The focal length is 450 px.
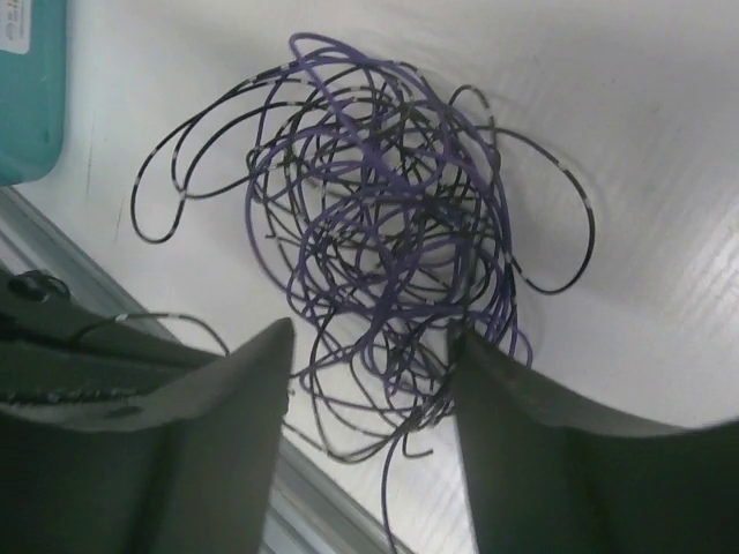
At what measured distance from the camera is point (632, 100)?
0.470 feet

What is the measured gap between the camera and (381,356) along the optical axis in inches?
8.00

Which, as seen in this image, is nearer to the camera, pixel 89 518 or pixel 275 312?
pixel 89 518

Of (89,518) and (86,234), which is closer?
(89,518)

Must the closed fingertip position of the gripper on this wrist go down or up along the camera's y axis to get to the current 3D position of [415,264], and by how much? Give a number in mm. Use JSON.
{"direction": "up", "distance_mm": 22}

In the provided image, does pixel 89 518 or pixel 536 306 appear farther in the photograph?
pixel 536 306

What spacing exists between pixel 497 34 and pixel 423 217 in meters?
0.069

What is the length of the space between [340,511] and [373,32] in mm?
233

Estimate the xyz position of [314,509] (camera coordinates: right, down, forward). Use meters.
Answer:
(-0.032, 0.130, 0.250)

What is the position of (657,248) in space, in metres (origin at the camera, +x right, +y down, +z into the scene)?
(0.093, -0.009, 0.146)

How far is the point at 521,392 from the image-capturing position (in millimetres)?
86

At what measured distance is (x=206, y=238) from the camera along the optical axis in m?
0.253

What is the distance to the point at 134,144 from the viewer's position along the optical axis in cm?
27.2

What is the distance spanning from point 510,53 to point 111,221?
10.46 inches

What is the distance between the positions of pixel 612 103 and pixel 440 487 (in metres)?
0.169

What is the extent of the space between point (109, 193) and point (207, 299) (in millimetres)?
108

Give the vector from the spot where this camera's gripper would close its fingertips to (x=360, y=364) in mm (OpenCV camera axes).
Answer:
(-4, 23, 64)

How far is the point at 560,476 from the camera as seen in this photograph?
0.060 metres

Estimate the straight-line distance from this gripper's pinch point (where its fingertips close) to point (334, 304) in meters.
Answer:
0.059

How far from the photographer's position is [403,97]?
177 millimetres

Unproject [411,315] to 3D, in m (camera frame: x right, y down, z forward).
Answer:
(0.016, 0.015, 0.177)

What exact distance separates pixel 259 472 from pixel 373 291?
0.329 feet

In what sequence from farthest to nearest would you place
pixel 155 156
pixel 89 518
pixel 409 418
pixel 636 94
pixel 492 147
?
pixel 155 156 → pixel 409 418 → pixel 492 147 → pixel 636 94 → pixel 89 518

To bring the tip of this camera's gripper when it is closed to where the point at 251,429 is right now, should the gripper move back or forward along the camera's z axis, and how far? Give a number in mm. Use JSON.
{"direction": "back", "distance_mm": 49}

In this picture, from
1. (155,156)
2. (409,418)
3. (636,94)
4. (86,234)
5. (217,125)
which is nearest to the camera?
(636,94)

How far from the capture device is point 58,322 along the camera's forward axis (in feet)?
0.383

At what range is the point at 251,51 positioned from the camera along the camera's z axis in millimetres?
215
